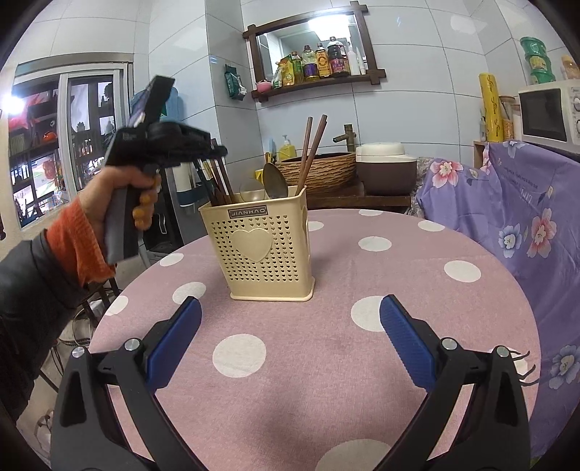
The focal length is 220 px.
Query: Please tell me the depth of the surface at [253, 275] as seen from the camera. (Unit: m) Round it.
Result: Roughly 0.32 m.
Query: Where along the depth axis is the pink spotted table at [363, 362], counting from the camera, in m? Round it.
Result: Roughly 0.20 m.
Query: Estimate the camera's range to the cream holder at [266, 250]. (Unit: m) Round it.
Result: Roughly 0.29 m.
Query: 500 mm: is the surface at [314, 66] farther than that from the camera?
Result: Yes.
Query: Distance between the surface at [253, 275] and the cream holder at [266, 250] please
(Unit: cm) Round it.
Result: Roughly 5 cm.
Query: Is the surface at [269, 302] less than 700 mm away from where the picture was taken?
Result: Yes.
